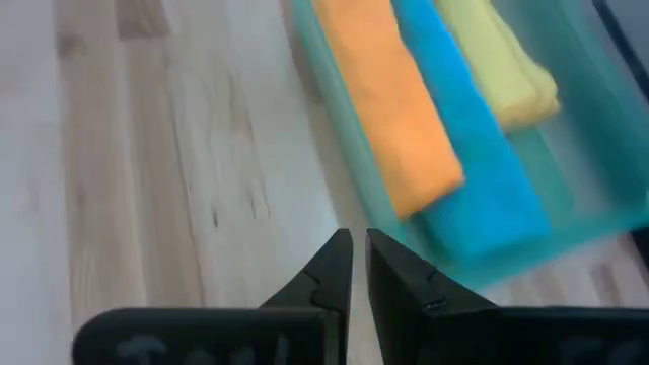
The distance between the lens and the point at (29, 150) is 22.4 centimetres.
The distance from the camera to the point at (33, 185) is 21.8 centimetres.
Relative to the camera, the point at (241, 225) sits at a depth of 22.7 centimetres.
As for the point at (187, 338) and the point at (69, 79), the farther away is the point at (69, 79).
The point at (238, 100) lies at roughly 25.2 centimetres from the camera.
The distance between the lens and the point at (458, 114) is 22.4 centimetres.
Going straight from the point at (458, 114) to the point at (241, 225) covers 16.7 centimetres.
